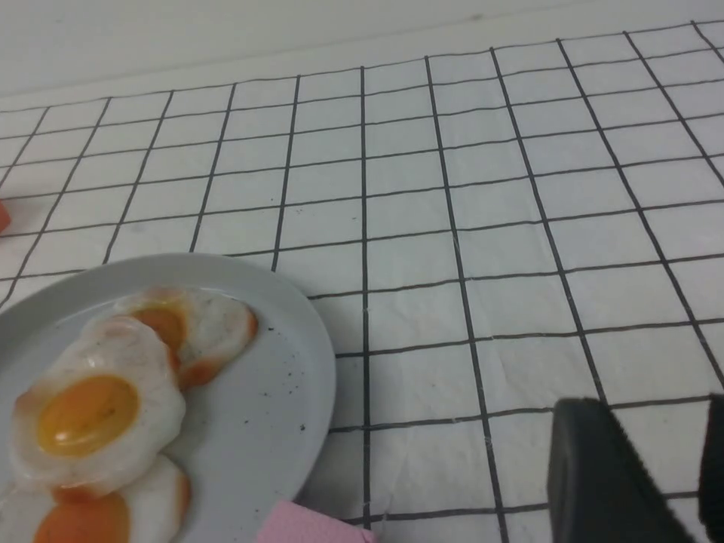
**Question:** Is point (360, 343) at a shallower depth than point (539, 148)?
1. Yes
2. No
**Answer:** 1.

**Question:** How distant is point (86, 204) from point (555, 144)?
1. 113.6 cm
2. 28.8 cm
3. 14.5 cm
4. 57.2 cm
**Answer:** 2.

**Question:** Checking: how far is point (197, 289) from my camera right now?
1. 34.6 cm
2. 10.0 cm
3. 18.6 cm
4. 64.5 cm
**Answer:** 1.

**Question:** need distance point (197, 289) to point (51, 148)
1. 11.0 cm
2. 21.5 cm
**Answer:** 2.

